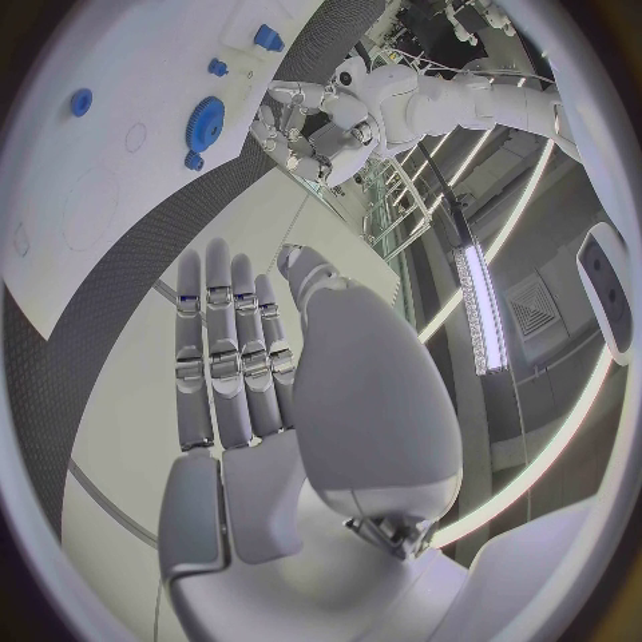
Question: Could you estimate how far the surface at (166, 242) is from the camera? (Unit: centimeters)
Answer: 24.3 centimeters.

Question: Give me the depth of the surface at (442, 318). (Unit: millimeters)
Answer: 1429 millimeters.

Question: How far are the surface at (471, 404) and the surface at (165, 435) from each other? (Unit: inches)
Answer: 110.2 inches.

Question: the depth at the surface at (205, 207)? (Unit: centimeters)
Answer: 31.7 centimeters.

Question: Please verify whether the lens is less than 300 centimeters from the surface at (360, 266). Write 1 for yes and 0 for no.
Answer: 1

